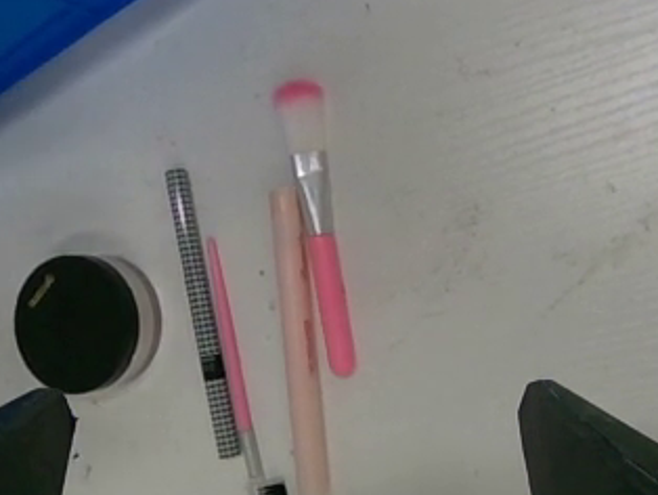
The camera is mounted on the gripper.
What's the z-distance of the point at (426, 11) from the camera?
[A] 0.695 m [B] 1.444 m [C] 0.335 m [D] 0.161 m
C
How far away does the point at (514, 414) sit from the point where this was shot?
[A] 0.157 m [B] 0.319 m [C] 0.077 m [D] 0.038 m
B
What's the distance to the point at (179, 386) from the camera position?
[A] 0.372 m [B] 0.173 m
A
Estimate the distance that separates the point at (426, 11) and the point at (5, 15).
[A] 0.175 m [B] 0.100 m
A
